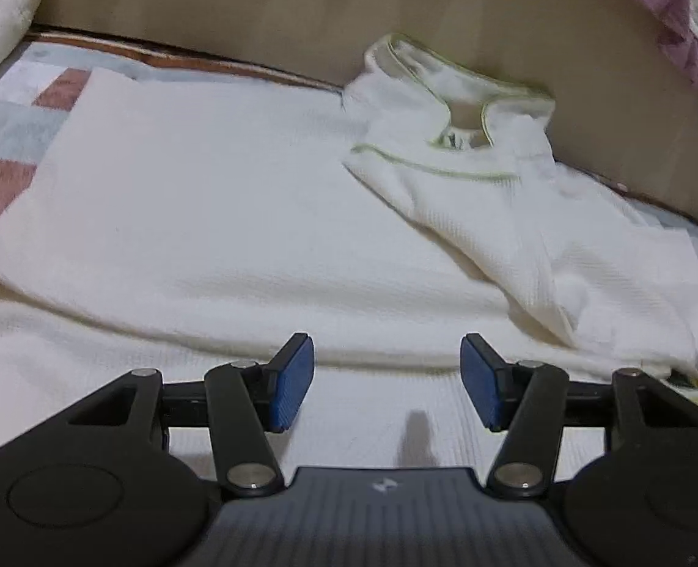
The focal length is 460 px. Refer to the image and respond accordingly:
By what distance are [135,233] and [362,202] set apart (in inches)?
5.69

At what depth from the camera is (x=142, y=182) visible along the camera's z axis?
0.25m

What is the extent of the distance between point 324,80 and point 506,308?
0.28m

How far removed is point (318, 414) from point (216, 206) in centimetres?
13.3

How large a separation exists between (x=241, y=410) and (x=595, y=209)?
0.42 meters

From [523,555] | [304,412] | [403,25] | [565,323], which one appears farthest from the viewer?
[403,25]

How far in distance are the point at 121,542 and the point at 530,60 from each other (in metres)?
0.45

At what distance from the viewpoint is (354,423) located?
194mm

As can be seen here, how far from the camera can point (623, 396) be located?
8.0 cm

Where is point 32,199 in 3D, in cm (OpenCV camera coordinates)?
(-18.0, -4.2, 20.8)

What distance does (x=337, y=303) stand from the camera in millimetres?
225

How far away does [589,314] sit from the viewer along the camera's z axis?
0.25 metres

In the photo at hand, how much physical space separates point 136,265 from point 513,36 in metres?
0.36

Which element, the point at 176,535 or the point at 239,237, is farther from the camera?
the point at 239,237

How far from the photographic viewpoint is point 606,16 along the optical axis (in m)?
0.32

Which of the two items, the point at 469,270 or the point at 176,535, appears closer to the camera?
the point at 176,535

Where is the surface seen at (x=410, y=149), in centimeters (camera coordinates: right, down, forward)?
(4.6, -10.1, 33.3)

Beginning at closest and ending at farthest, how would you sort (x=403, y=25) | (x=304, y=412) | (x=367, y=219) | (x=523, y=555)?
(x=523, y=555) → (x=304, y=412) → (x=367, y=219) → (x=403, y=25)

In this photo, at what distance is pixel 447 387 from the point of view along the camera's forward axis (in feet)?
0.71

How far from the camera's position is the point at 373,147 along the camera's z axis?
0.33m

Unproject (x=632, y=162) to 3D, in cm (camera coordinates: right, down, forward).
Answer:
(33.4, -13.8, 44.9)

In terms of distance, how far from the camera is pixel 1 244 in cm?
18.4

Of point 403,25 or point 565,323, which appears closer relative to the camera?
point 565,323
